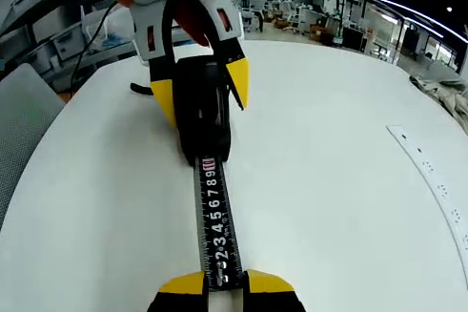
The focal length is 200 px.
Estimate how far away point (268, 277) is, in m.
0.094
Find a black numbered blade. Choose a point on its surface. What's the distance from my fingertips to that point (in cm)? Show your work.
Where the fingertips would meet: pixel (233, 269), depth ≈ 12.5 cm
Black numbered blade: pixel (220, 260), depth ≈ 11.6 cm
Ahead = object depth - fingertip depth = 11.6 - 12.5 = -0.9 cm
Right of the fingertips ≈ -0.8 cm
Down from the fingertips ≈ -1.1 cm
Straight-line distance = sqrt(ahead^2 + right^2 + down^2) = sqrt((-0.9)^2 + (-0.8)^2 + (-1.1)^2) = 1.6 cm
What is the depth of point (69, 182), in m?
0.179
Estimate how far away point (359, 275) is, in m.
0.117
